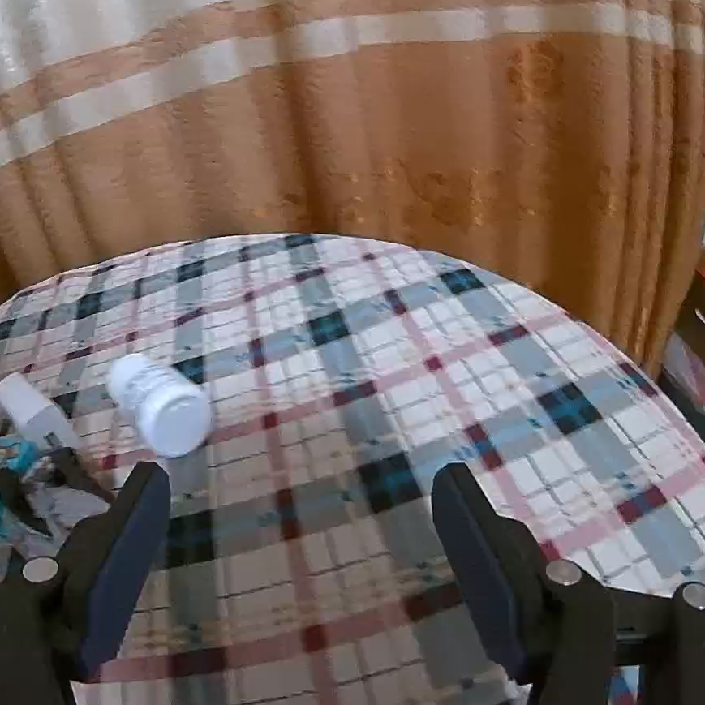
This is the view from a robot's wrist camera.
If this photo were mirrored side-to-side, on which side of centre would the white bottle seen at (x=173, y=410) be: right or left?
a: right b: left
a: right
To centre the white bottle seen at (x=173, y=410) in the next shot, should the wrist yaw left or right?
a: right b: left
b: left
